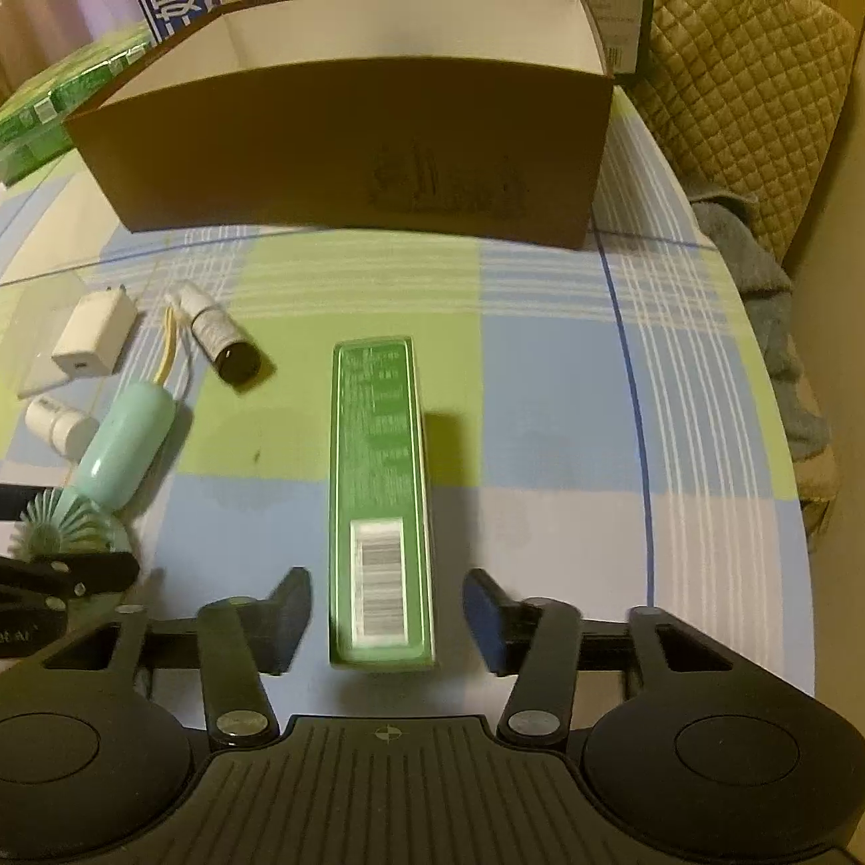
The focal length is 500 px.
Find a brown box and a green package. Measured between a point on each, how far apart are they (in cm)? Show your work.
Brown box: pixel (446, 115), depth ≈ 20.1 cm
Green package: pixel (379, 518), depth ≈ 13.2 cm
Offset in the image plane ≈ 18.7 cm
Depth offset = 20.1 - 13.2 = 6.9 cm
Straight-line distance = sqrt(offset in the image plane^2 + depth offset^2) = sqrt(18.7^2 + 6.9^2) = 19.9 cm
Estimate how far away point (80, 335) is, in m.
0.256
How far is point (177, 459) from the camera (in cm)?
23.6
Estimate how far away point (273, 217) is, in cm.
29.6
